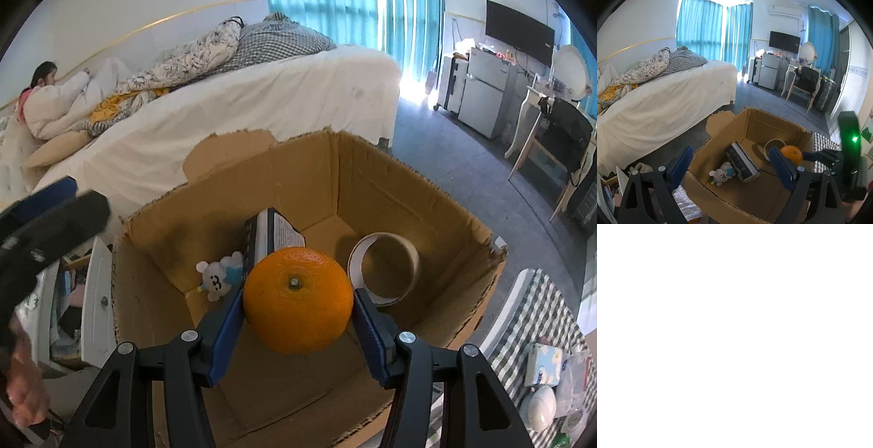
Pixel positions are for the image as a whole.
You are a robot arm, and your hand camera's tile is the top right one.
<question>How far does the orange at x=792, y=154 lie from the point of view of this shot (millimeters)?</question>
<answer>161 millimeters</answer>
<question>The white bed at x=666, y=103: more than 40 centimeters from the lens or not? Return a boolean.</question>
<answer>True</answer>
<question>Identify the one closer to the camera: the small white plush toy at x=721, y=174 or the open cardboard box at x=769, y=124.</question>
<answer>The small white plush toy</answer>
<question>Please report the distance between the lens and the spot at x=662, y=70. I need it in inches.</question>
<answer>32.6 inches</answer>
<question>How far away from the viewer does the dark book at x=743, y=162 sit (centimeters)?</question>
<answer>26.3 centimeters</answer>
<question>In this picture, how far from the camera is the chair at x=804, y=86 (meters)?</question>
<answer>1.346 meters</answer>
